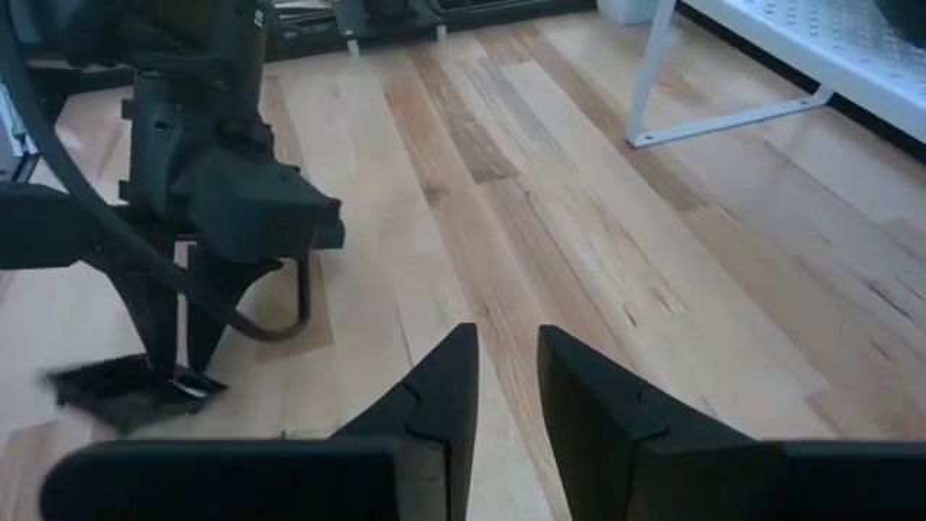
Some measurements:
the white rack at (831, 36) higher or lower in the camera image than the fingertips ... Higher
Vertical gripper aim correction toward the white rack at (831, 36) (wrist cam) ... Up
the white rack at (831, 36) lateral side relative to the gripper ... Right
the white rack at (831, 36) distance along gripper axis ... 7in
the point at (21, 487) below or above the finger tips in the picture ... Below
